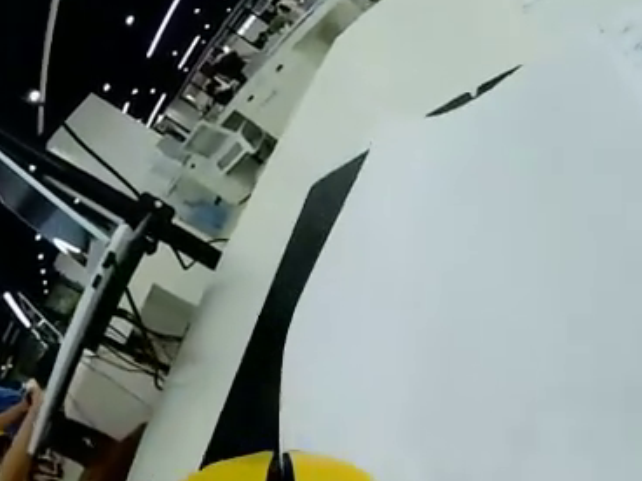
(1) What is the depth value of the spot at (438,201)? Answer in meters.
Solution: 0.195 m
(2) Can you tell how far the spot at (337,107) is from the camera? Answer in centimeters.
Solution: 47.4 cm
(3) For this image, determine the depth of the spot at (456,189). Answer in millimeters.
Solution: 188 mm
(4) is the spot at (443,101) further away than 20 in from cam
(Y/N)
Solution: N
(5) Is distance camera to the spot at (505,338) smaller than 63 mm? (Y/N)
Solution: N
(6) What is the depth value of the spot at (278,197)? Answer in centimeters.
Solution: 43.5 cm
